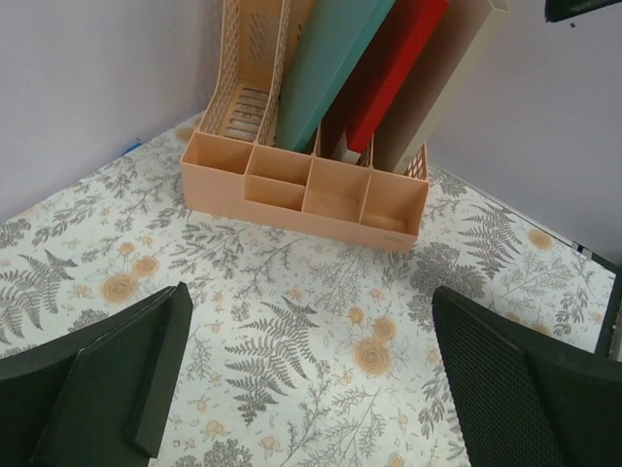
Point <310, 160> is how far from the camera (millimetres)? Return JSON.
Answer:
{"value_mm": 567}
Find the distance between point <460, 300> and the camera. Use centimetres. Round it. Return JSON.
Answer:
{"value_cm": 12}
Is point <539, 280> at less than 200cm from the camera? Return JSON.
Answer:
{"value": true}
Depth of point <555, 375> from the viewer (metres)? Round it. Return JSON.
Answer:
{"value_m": 0.07}
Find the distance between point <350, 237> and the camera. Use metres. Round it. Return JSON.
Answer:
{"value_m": 0.59}
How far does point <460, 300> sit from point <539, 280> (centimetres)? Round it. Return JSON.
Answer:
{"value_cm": 57}
